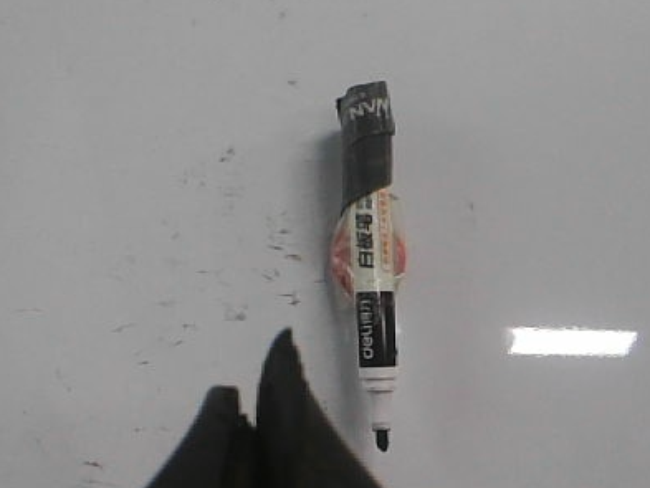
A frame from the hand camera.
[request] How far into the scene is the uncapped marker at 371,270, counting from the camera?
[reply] 11.9 inches
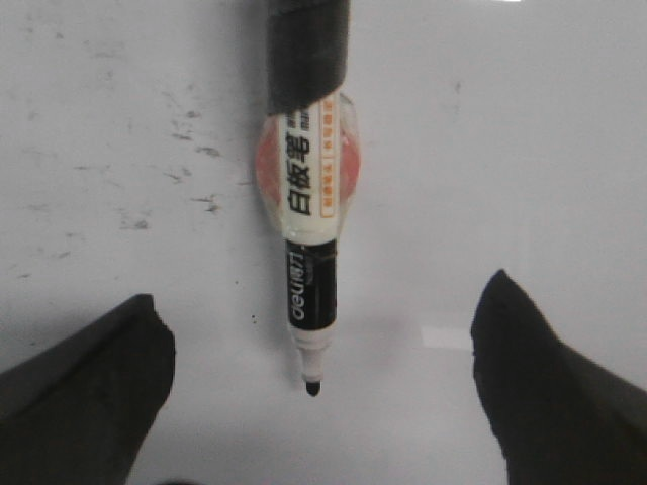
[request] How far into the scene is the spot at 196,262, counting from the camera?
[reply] 6.3 inches
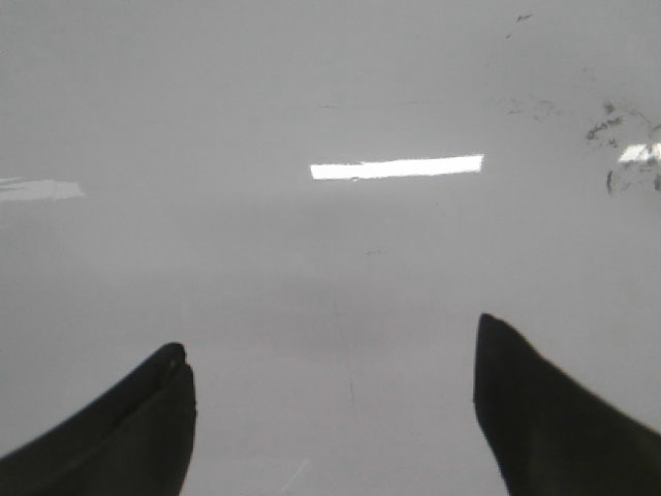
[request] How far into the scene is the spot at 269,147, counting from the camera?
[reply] 13.7 inches
